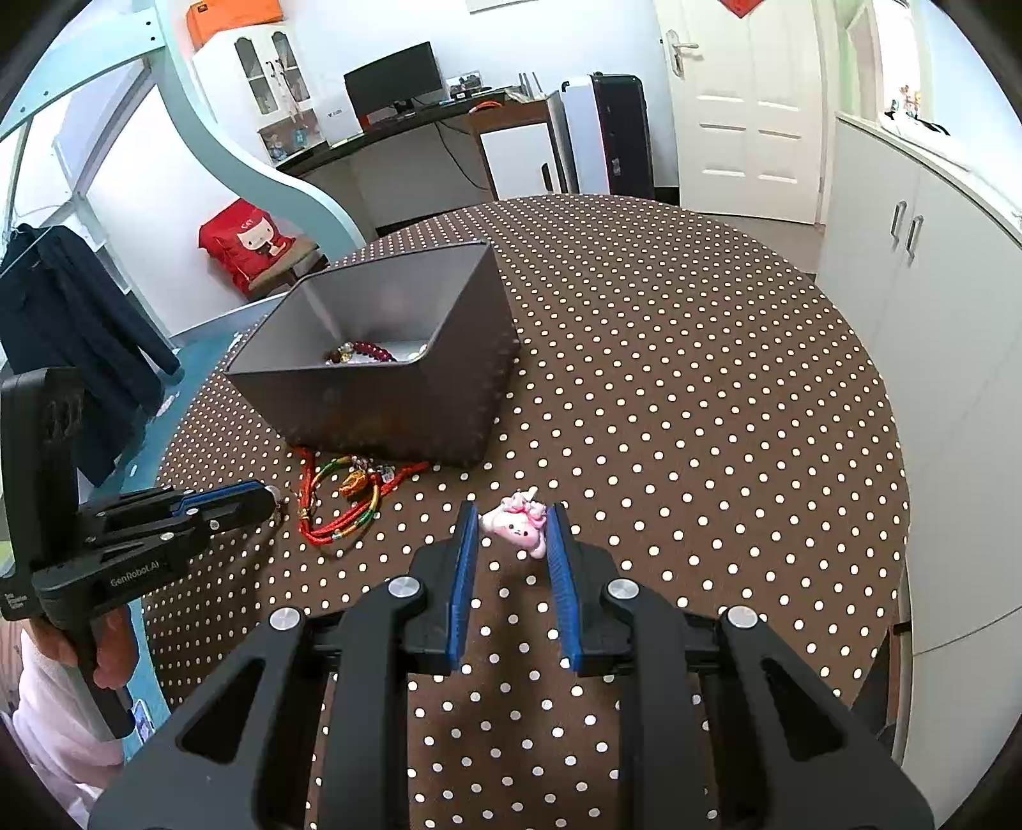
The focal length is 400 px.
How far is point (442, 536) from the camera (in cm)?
16.7
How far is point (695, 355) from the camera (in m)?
0.198
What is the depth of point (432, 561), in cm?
8.7
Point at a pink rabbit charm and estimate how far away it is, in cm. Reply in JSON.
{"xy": [519, 524], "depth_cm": 12.3}
